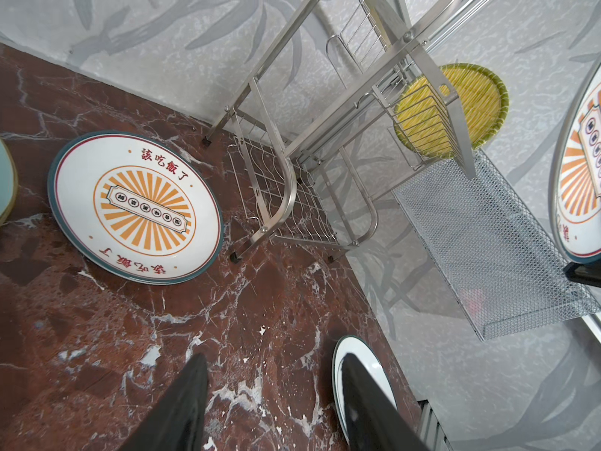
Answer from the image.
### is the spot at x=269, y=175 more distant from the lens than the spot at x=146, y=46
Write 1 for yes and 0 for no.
1

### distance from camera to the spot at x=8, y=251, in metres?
0.192m

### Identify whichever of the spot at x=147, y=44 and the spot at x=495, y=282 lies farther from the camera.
The spot at x=495, y=282

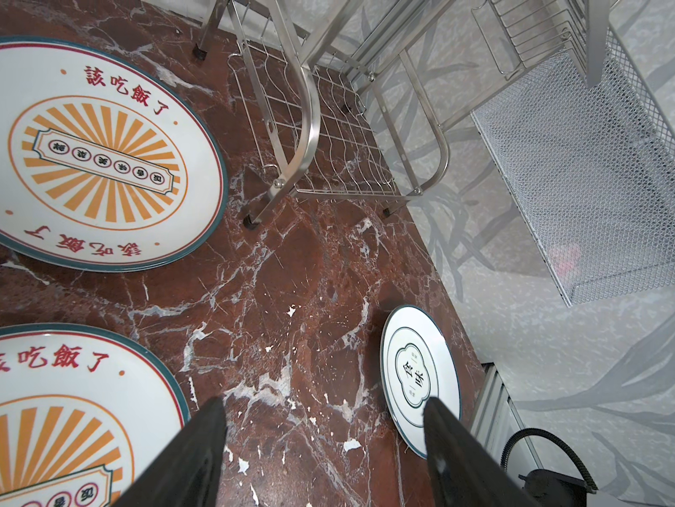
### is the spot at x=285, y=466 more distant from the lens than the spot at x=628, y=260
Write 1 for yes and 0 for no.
0

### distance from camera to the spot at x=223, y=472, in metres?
0.234m

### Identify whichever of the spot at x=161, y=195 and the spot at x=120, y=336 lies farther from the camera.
The spot at x=161, y=195

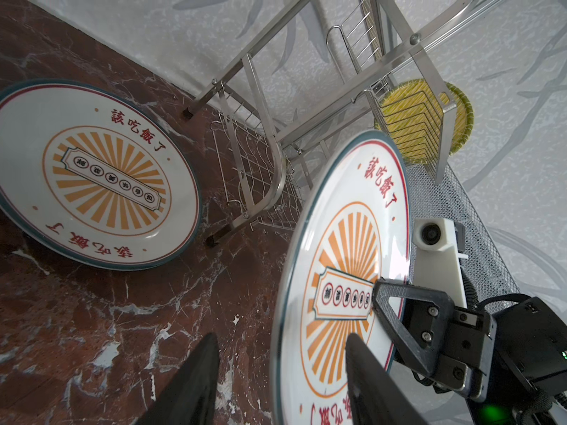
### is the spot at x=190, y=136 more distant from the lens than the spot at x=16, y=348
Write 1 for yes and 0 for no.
1

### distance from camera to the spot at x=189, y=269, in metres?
0.306m

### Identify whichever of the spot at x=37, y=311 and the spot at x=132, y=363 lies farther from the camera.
The spot at x=132, y=363

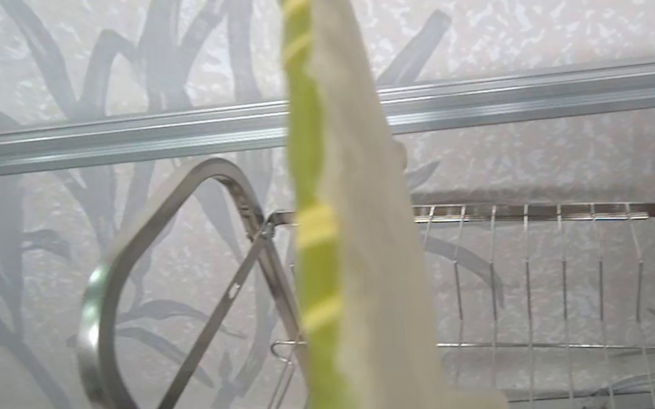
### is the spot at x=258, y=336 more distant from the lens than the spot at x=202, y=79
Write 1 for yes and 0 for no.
1

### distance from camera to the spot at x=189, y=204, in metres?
0.570m

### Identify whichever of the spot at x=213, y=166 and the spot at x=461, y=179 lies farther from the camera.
The spot at x=461, y=179

